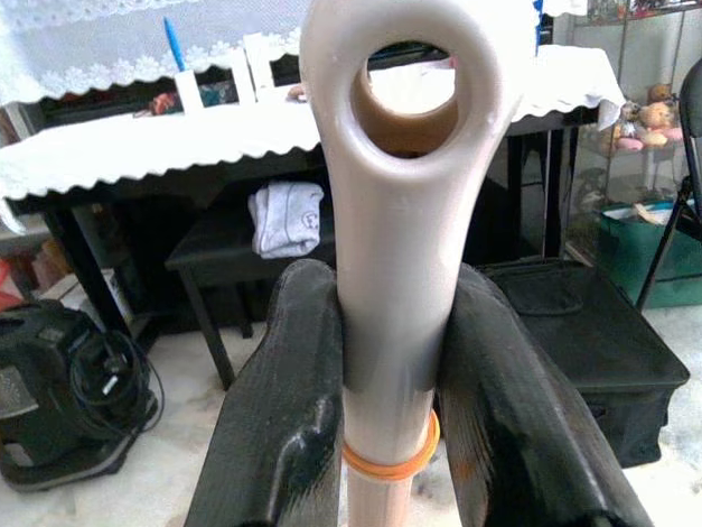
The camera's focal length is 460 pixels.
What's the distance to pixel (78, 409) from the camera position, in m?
~1.034 m.
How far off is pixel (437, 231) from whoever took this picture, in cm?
~6.6 cm.
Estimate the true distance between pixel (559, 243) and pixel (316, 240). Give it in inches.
~29.0 in.
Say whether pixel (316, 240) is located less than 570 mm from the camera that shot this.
No.
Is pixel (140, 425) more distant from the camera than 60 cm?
Yes.
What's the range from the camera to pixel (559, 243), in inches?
~51.2 in.
